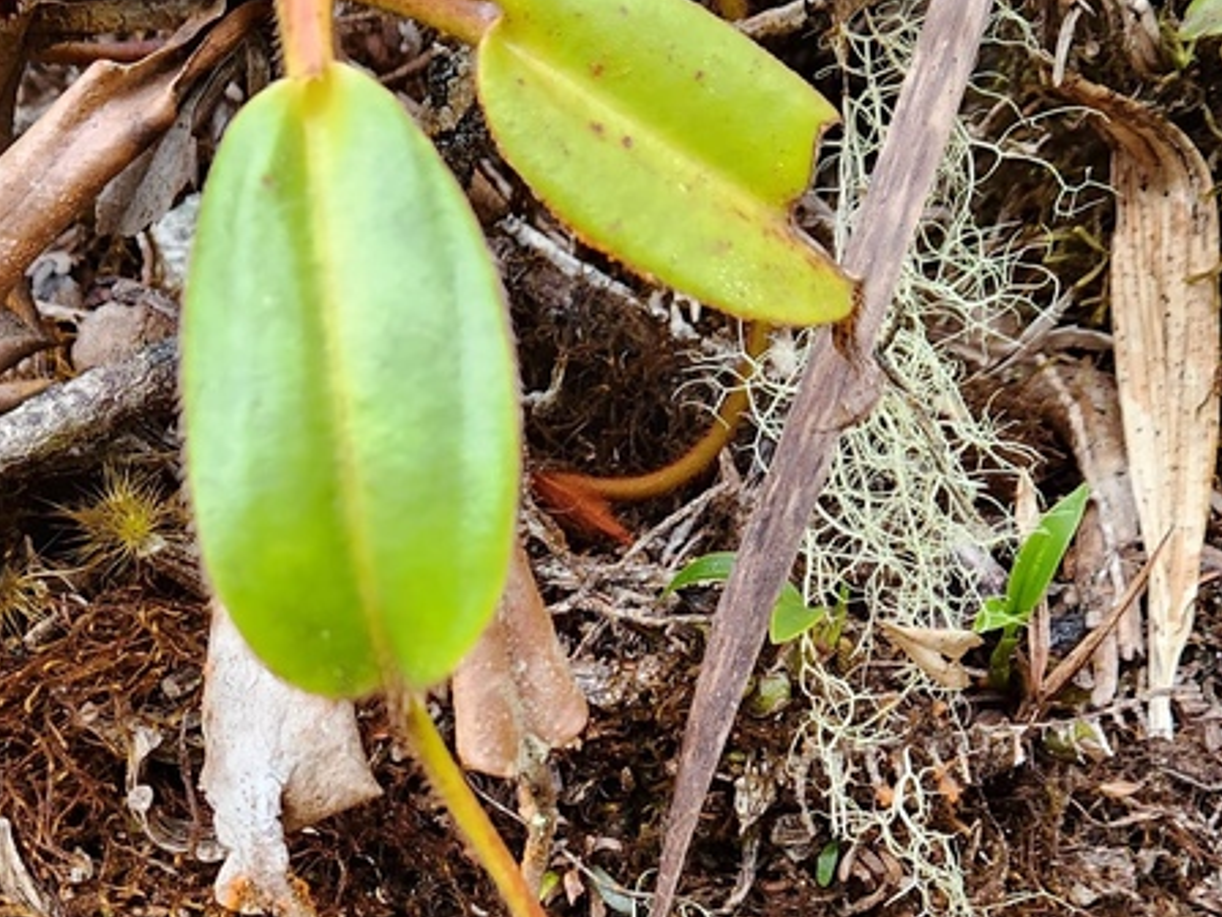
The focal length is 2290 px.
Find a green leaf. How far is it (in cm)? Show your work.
Pixel: (347, 394)
Edge pixels: (317, 75), (369, 691)
Size in pixels = √((369 - 317)² + (691 - 75)²) = 618 px
Physical size ≈ 8.2 cm
Distance = focal length × physical size / size in pixels = 2290 × 8.2 / 618 = 30.4 cm
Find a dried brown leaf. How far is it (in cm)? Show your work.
Pixel: (1163, 358)
Edge pixels: (1152, 113), (1174, 727)
Size in pixels = √((1174 - 1152)² + (727 - 113)²) = 614 px
Physical size ≈ 11.6 cm
Distance = focal length × physical size / size in pixels = 2290 × 11.6 / 614 = 43.3 cm
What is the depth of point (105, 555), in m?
0.43
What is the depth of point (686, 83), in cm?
34.6
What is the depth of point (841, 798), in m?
0.42
